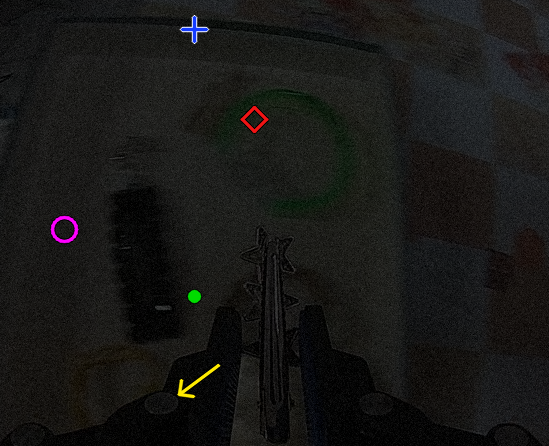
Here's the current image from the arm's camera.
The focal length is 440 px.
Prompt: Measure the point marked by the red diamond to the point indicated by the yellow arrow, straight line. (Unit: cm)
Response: 19.4

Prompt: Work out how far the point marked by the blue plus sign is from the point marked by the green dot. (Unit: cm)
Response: 15.4

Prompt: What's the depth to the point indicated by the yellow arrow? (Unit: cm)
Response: 8.8

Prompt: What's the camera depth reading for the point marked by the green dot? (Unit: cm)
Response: 21.9

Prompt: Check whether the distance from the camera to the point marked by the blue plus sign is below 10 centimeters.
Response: no

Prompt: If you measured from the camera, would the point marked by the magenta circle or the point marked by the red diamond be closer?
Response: point marked by the magenta circle

